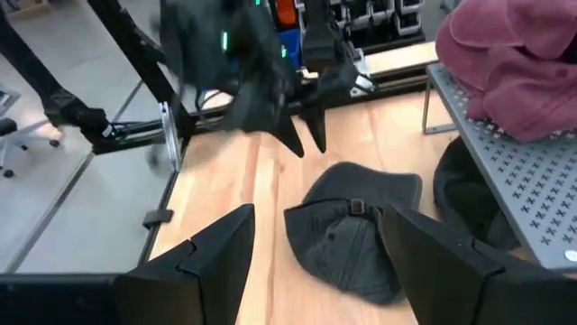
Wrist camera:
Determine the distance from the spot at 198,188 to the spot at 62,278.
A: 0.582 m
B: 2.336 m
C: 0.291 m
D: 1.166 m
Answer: A
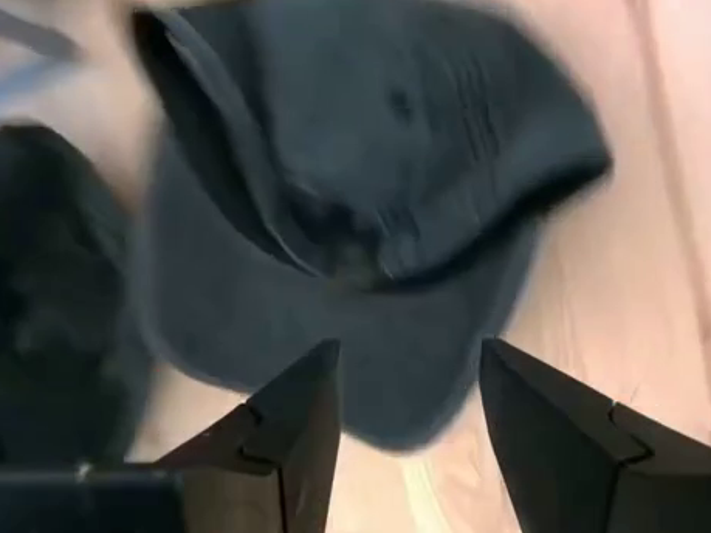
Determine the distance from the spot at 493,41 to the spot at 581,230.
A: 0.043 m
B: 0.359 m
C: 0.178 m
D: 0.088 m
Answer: D
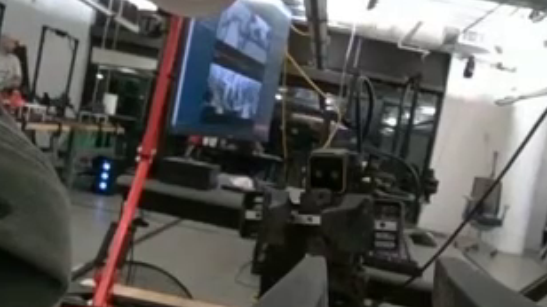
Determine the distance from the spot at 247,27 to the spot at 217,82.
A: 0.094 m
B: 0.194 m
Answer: B
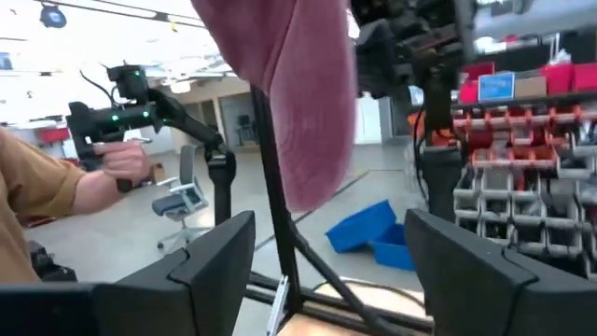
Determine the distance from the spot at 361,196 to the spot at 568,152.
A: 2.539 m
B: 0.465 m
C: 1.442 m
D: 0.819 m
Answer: A
